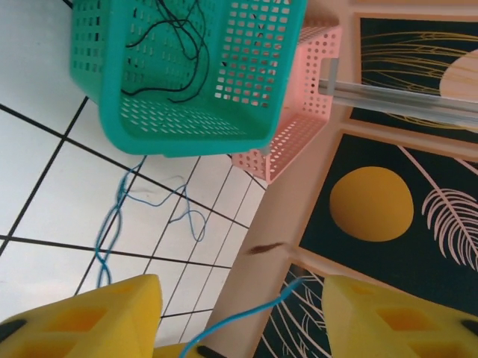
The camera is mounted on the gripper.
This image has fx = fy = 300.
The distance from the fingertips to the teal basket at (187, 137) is 190 mm.
